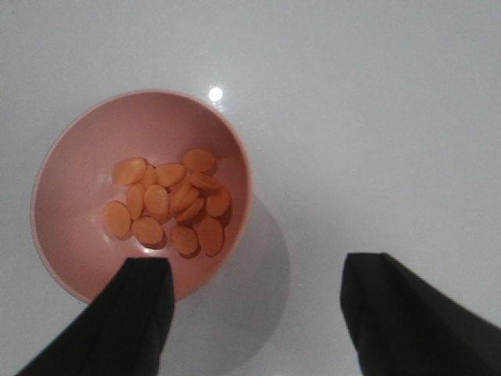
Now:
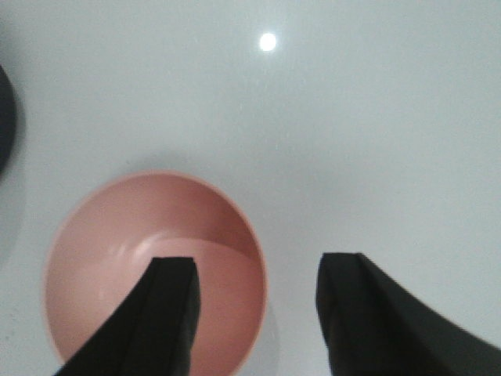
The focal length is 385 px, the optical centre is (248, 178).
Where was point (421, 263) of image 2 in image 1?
[363, 123]
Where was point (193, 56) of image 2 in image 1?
[113, 16]
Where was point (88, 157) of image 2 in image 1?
[36, 128]
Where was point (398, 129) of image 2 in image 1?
[309, 22]
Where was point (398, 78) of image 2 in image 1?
out of view
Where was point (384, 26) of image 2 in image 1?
out of view
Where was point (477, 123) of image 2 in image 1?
out of view
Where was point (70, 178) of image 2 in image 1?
[22, 150]
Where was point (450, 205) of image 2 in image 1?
[373, 68]
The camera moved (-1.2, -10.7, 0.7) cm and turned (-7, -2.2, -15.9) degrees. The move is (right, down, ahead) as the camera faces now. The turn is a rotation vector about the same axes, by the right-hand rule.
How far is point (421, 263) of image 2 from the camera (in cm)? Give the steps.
Same point in image 1: (363, 123)
Lens distortion: small
With the camera's turn undone = (363, 123) rotated by (7, 2.2, 15.9) degrees = (399, 111)
Shift in y = 111 - 263 = -152 px
Pixels from centre = 111 - 178 = -67 px
Depth = (focal length * move down - pixels from centre * move ahead) / shift = (385 * (-10.7) - (-67) * 0.7) / (-152) = (-4119.5 - (-46.9)) / (-152) = -4072.6 / (-152) = 26.8 cm
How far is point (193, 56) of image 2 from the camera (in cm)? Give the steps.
Same point in image 1: (113, 16)
Lens distortion: small
With the camera's turn undone = (113, 16) rotated by (7, 2.2, 15.9) degrees = (179, -71)
Shift in y = -71 - 56 = -127 px
Pixels from centre = -71 - 178 = -249 px
Depth = (focal length * move down - pixels from centre * move ahead) / shift = (385 * (-10.7) - (-249) * 0.7) / (-127) = (-4119.5 - (-174.3)) / (-127) = -3945.2 / (-127) = 31.1 cm
